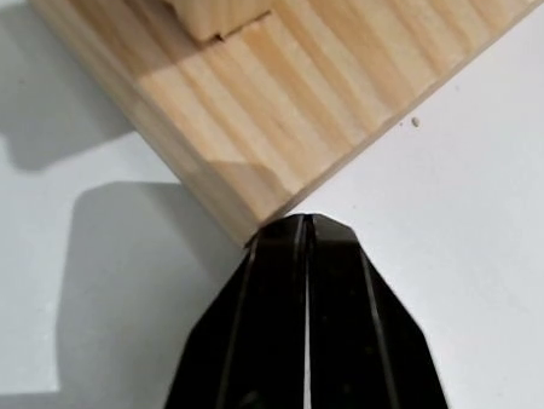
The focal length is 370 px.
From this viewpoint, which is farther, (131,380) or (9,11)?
(9,11)

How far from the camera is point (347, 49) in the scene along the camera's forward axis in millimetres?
101

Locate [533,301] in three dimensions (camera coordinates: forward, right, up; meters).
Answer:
(0.099, 0.075, -0.028)

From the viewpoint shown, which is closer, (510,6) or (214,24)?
(214,24)

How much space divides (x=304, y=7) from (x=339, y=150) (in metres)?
0.043

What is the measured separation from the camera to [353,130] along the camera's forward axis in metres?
0.095

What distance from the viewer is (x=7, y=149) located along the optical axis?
9.9cm

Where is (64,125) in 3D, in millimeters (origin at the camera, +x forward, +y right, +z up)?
(103, -54, 21)

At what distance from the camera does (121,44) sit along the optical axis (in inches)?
3.62

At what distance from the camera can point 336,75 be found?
0.099m

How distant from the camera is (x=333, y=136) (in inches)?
3.69

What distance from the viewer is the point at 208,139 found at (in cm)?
8.9

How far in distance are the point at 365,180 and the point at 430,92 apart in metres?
0.036

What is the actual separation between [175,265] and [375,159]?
63 millimetres

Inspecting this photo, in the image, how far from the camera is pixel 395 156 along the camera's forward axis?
10.7 centimetres

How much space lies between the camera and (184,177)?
0.100 metres

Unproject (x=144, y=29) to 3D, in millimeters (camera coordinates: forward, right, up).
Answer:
(93, -31, 43)

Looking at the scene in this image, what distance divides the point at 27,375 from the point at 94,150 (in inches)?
2.16

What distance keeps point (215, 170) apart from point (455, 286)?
73mm

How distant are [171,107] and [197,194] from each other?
2.3 centimetres
